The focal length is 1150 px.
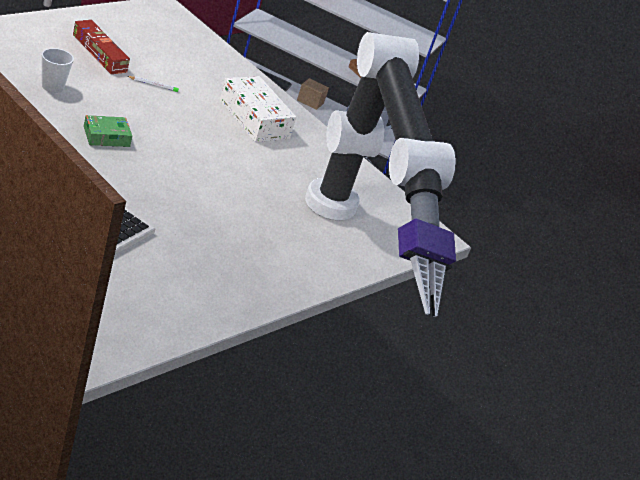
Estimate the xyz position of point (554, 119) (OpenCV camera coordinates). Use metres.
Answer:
(0.943, -0.485, 4.636)

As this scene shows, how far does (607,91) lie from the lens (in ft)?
16.383

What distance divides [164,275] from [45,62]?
63.2 cm

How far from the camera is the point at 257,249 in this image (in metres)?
2.261

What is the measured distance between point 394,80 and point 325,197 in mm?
356

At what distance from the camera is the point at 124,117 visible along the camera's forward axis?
2.449m

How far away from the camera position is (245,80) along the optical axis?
265.5 centimetres

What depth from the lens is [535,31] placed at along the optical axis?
17.391 feet

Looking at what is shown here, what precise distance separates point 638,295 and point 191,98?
72.00 inches

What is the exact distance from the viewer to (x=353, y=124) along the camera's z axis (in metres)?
2.297

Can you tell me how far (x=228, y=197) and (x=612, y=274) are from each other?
1882 millimetres

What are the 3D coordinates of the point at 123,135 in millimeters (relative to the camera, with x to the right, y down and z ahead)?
(-408, -217, 2395)

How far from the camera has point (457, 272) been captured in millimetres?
3600

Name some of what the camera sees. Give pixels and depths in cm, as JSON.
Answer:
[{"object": "box", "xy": [107, 131], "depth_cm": 238.9}]

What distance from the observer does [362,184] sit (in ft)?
8.383

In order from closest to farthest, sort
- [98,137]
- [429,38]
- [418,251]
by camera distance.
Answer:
[418,251] → [98,137] → [429,38]

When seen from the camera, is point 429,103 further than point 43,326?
Yes

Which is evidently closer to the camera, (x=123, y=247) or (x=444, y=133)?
(x=123, y=247)
